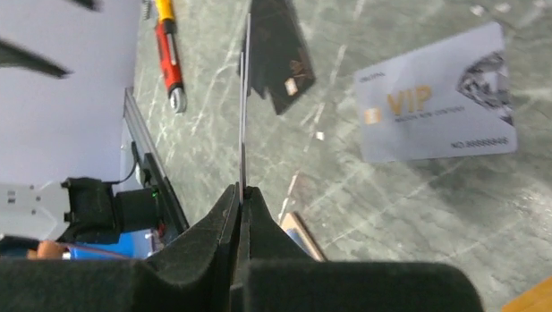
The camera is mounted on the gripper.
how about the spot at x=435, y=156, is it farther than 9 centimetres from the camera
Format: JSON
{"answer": true}
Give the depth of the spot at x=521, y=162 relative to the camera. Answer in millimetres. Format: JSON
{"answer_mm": 158}
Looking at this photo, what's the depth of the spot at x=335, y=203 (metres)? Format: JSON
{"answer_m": 0.256}
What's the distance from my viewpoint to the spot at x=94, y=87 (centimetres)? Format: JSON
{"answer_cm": 72.8}
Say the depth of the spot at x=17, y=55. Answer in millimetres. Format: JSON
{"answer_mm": 143}
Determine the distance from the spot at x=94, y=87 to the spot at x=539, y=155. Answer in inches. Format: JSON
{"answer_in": 29.3}
